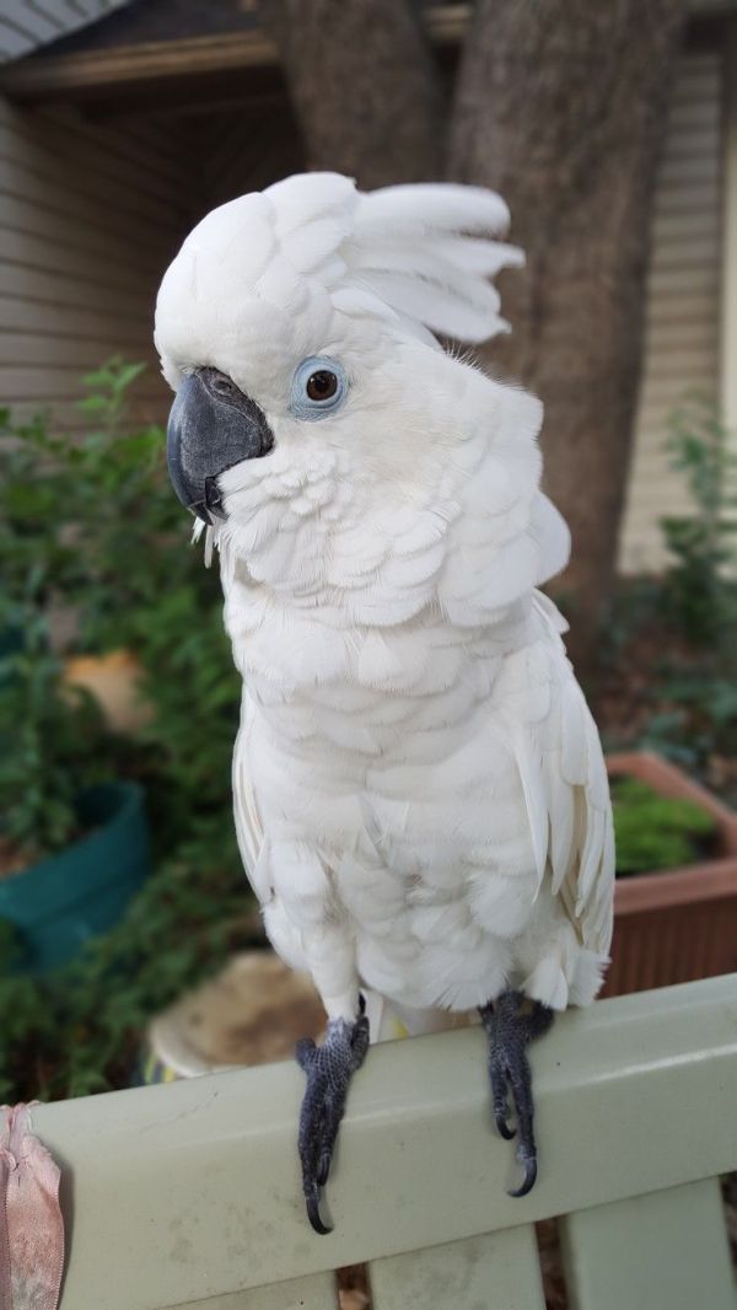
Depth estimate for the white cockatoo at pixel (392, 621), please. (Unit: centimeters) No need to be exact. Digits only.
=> 33
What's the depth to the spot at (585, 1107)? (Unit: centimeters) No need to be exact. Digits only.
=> 36
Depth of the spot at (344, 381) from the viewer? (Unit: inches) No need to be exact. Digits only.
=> 13
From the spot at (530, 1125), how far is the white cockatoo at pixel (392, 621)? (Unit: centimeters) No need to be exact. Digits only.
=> 17
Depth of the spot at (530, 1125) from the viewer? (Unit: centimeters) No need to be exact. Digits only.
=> 35
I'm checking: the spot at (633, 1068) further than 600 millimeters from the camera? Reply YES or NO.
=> NO.
